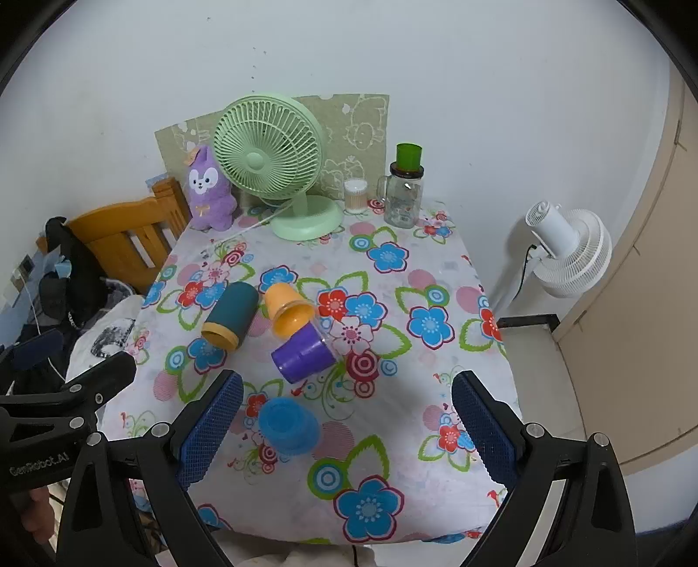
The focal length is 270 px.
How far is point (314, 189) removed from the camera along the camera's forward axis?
2.168 feet

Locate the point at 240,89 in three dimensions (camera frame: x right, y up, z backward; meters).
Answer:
(-0.241, 0.473, -0.435)

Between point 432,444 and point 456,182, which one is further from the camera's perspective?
point 456,182

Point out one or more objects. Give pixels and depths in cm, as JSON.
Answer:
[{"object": "dark teal cup", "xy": [230, 314], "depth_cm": 38.6}, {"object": "purple cup", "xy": [304, 353], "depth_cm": 33.8}, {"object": "orange cup", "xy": [288, 309], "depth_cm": 40.4}, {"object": "blue cup", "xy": [288, 425], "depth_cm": 25.8}]

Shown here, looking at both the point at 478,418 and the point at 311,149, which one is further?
the point at 311,149

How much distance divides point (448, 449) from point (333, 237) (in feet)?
1.520

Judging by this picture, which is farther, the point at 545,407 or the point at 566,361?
the point at 566,361

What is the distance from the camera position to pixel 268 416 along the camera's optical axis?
26.4 centimetres

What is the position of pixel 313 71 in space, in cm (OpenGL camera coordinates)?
(-7.3, 48.8, -42.2)

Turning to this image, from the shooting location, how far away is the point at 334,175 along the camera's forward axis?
63.2 cm

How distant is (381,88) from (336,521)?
0.770m

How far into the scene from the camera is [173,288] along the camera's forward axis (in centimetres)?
49.8

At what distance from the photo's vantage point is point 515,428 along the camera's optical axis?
0.067 metres

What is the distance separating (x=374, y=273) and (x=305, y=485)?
377 mm

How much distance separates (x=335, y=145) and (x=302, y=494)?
682 mm

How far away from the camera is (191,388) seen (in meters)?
0.360

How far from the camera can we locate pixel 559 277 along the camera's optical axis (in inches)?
22.08

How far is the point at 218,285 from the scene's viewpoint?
498 millimetres
